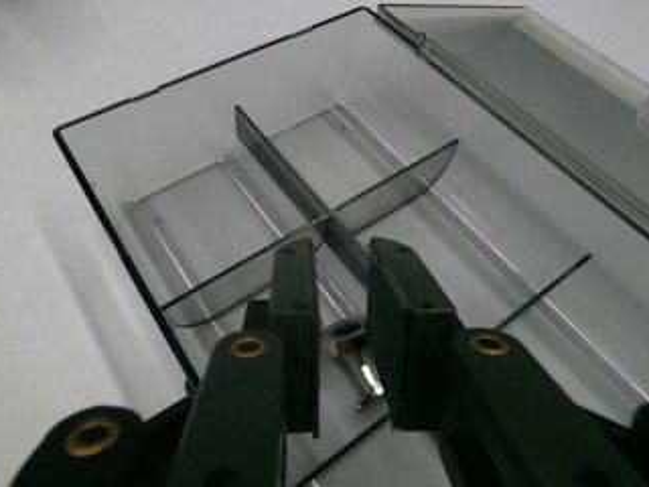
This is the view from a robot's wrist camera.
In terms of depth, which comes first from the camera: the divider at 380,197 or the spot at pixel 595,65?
divider at 380,197
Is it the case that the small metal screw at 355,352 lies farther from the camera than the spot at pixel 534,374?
Yes.
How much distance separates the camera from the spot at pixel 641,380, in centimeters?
14.9
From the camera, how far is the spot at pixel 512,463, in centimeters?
5.1
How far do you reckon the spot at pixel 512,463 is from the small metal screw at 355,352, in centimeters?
8.8
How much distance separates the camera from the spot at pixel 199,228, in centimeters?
16.4
